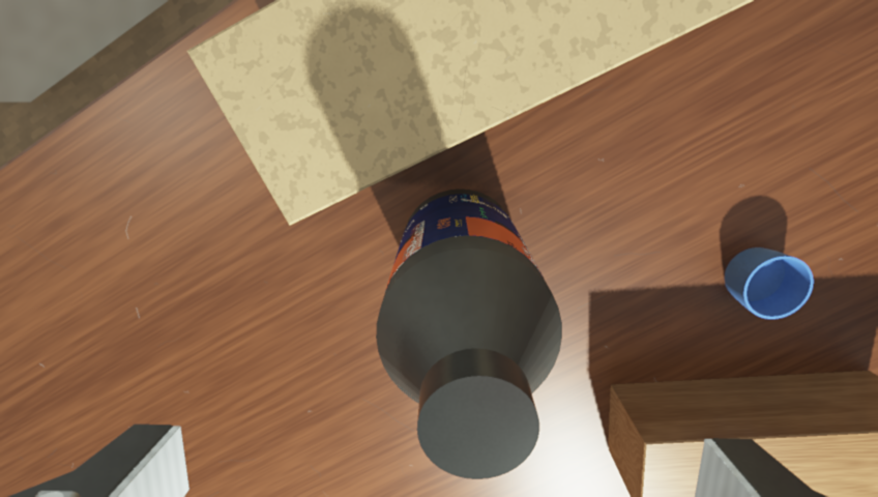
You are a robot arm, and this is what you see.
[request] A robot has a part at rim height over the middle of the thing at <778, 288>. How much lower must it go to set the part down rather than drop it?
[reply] 2 centimetres.
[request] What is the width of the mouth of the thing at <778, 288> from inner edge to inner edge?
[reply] 3 centimetres.
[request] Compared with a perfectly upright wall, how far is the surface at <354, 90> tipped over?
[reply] 90 degrees.
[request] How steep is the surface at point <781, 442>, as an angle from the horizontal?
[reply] 2 degrees.
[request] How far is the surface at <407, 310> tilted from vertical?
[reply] 31 degrees.
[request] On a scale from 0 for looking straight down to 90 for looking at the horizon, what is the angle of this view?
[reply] 17 degrees.
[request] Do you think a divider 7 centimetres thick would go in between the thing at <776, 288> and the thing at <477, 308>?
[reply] Yes.
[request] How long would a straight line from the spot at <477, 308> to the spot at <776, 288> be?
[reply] 22 centimetres.
